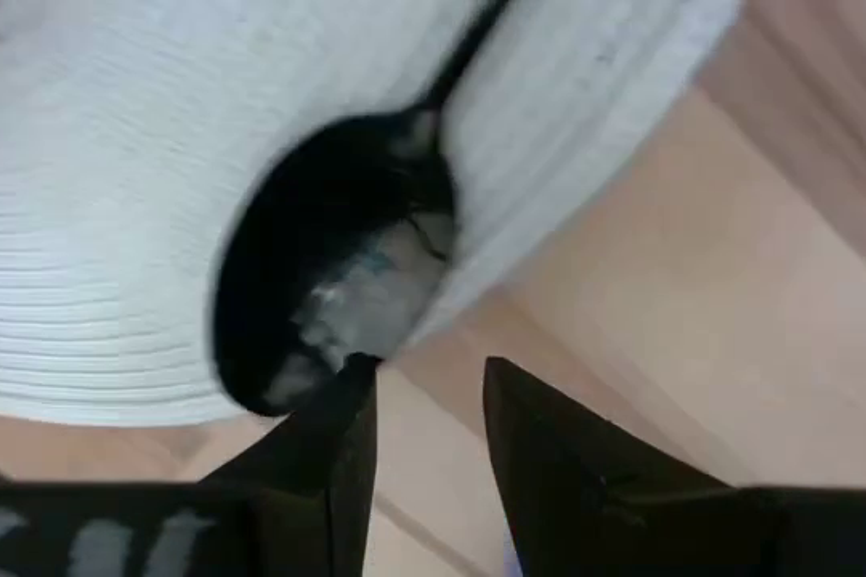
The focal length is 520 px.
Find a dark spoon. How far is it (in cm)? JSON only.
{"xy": [340, 246], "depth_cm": 12.2}
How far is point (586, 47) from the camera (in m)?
0.101
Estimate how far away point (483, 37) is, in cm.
10.3
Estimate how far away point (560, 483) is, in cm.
7.4
